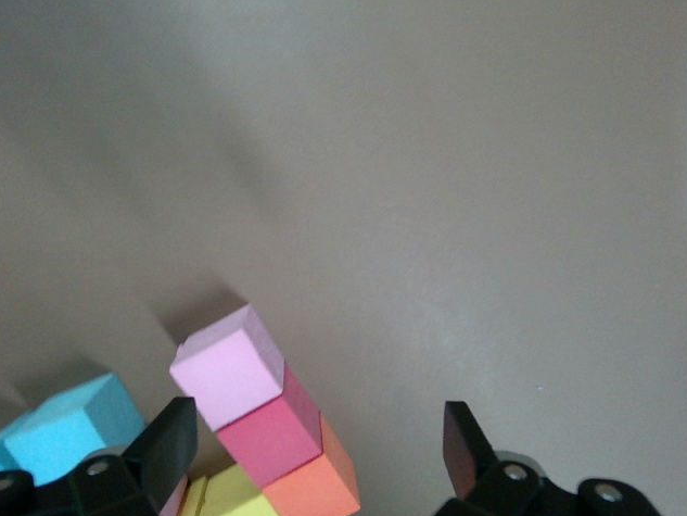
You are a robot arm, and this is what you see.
Operator: Not the pixel distance, the real one: how far is the spot at pixel (373, 258) from the spot at pixel (437, 387)? (Unit: cm) Roughly is fine.
Robot: 14 cm
Operator: Tell me the distance between the camera and the spot at pixel (653, 214). (Unit: cm) Roughly is fine.
Robot: 38 cm
Operator: Camera-to-spot at pixel (533, 97) range? (Unit: cm) Roughly is fine.
Robot: 35 cm
